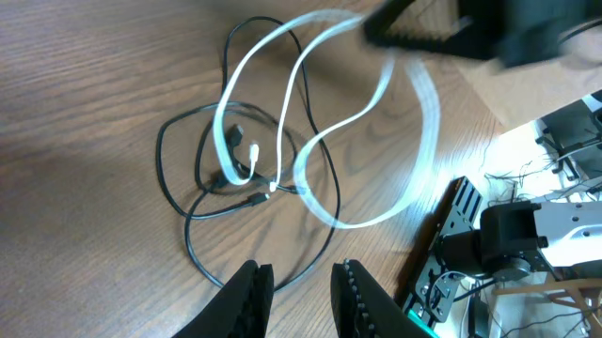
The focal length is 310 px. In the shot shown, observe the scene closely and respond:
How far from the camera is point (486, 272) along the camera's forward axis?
0.405m

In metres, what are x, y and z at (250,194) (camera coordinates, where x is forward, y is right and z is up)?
(0.377, -0.065, -0.031)

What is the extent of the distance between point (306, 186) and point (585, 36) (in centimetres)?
71.3

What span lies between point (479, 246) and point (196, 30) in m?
0.498

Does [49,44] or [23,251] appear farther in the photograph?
[49,44]

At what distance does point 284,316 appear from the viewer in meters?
0.341

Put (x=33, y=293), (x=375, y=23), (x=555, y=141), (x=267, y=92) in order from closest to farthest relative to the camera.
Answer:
(x=375, y=23) < (x=33, y=293) < (x=267, y=92) < (x=555, y=141)

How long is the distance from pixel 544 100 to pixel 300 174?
0.714 metres

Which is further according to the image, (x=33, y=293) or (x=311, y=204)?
(x=311, y=204)

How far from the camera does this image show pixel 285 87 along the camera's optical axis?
0.476 m

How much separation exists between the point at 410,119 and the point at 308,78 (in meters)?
0.242

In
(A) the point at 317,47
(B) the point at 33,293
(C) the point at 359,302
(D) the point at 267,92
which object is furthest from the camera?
(A) the point at 317,47

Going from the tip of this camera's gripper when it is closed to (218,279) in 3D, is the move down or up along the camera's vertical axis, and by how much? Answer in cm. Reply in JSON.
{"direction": "down", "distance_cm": 8.3}

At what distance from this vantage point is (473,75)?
82.0 centimetres

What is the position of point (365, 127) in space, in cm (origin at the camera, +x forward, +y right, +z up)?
(53.8, 10.9, 7.4)

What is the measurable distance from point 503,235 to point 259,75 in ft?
1.296

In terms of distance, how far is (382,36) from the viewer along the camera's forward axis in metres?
0.198

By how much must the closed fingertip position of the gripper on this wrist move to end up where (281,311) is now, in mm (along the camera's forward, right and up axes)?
(248, -23, -126)

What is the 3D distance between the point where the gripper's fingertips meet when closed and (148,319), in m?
0.253

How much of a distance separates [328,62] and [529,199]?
285.2 cm

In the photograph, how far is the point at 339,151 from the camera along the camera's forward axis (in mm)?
483

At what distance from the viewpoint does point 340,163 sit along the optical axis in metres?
0.475

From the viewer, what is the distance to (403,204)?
0.514 metres

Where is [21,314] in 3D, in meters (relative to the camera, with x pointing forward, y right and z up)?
(0.238, -0.221, -0.114)

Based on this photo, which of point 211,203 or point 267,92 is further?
point 267,92

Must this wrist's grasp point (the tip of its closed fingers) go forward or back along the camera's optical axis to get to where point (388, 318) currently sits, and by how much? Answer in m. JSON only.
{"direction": "back", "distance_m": 0.034}

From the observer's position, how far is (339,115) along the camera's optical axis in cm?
51.5
